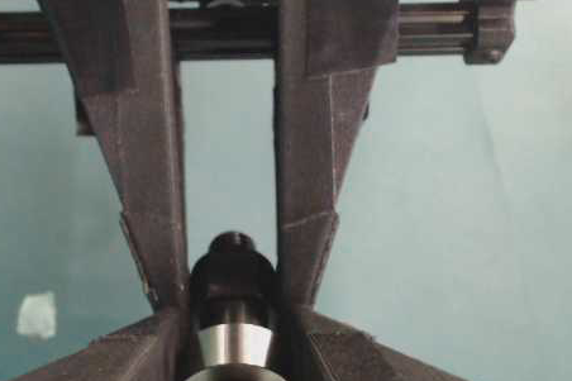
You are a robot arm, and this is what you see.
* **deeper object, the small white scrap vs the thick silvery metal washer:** The small white scrap
